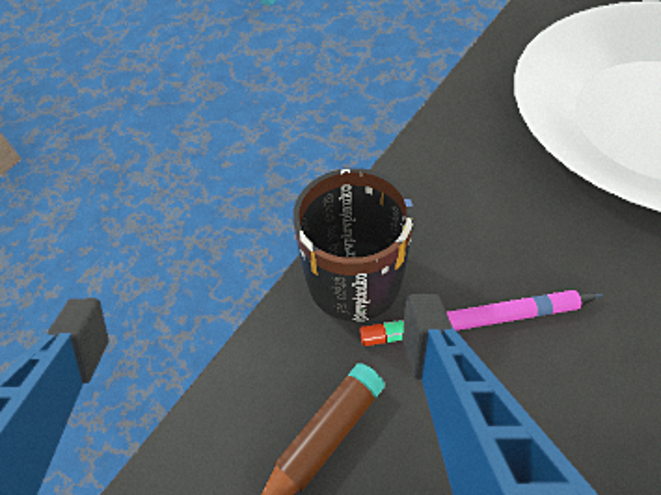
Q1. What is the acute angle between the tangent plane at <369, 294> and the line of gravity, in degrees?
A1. Approximately 2°.

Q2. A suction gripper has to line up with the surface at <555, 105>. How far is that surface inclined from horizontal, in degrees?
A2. Approximately 24°.

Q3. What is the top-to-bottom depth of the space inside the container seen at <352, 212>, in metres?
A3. Approximately 0.060 m.

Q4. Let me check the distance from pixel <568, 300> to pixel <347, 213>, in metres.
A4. Approximately 0.126 m.

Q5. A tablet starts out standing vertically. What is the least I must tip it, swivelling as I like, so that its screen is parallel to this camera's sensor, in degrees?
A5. Approximately 56°.

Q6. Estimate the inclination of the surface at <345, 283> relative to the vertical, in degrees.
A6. Approximately 1°.

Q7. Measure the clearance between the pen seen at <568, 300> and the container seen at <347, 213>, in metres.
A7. Approximately 0.006 m.

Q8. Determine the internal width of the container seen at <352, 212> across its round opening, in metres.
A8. Approximately 0.053 m.

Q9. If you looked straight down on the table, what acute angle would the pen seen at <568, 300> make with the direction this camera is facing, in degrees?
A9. Approximately 84°.

